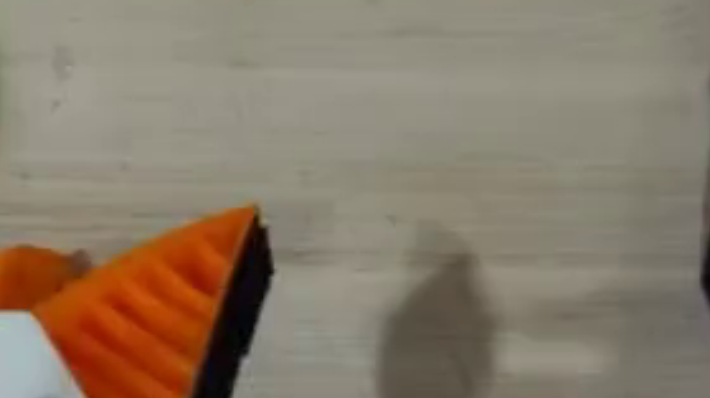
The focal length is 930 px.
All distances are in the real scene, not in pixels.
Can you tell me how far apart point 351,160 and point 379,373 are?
0.095 m

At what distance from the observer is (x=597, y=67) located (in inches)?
16.25

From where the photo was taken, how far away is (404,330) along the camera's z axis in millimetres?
408

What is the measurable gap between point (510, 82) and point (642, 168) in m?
0.071

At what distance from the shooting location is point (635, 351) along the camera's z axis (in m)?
0.392

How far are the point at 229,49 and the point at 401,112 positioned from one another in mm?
86

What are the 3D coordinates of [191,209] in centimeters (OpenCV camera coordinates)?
(-7.2, 0.4, 42.9)

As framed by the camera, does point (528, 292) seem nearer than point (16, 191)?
Yes

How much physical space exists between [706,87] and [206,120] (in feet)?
0.749

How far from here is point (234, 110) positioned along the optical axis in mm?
433

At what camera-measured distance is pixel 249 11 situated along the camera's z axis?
0.440 m

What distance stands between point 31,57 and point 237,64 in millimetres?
96

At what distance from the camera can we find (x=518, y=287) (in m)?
0.403

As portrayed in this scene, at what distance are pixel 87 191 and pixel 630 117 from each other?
0.247 metres

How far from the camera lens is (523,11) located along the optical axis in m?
0.422

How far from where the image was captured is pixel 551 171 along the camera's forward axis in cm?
40.9

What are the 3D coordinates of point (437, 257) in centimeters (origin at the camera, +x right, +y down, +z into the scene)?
(3.7, 2.6, 41.0)

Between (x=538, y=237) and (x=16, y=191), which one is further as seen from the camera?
(x=16, y=191)

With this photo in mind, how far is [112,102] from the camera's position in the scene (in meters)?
0.442

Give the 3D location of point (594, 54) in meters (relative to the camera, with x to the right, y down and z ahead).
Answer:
(0.110, -0.066, 0.414)
